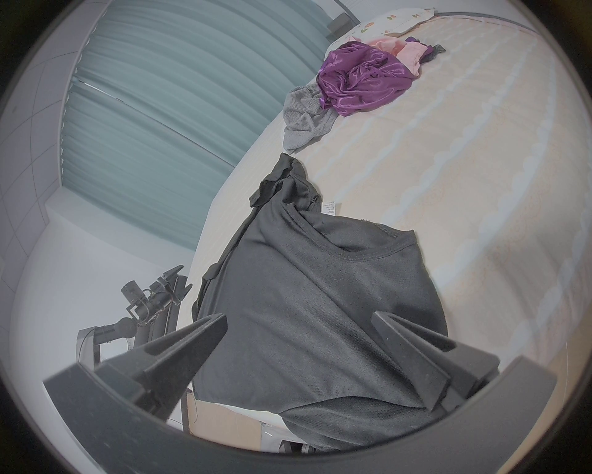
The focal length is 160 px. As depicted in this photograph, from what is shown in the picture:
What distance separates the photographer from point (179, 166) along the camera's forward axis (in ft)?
4.697

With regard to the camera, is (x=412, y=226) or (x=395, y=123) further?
(x=395, y=123)

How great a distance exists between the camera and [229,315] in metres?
0.292

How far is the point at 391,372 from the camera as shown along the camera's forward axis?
0.083m

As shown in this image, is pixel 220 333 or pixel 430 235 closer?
pixel 220 333

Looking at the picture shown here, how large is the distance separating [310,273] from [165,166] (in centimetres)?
207.4

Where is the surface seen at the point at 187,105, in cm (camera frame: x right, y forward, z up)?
(-98.6, 100.6, 119.3)

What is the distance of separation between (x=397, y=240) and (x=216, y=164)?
1834 mm

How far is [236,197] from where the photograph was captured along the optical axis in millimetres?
677

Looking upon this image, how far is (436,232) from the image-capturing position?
11.0 centimetres

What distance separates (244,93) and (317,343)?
67.28 inches

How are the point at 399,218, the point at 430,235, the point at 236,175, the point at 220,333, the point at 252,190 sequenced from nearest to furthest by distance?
the point at 220,333, the point at 430,235, the point at 399,218, the point at 252,190, the point at 236,175

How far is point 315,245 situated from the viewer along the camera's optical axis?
200mm

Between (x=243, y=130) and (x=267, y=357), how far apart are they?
168.8 cm

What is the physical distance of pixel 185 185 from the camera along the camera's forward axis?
5.282 feet

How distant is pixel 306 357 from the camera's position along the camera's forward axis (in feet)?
0.468

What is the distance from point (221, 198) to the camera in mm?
1049

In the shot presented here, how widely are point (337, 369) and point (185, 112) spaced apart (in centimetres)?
189.3

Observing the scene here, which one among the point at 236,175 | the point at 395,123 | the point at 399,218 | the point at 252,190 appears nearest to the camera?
the point at 399,218

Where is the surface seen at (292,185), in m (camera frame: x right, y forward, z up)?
(-0.005, 0.281, 0.092)

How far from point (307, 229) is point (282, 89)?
5.115 feet

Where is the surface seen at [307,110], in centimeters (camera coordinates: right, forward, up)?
(2.7, 31.4, 29.3)

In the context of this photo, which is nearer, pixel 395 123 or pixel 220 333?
pixel 220 333
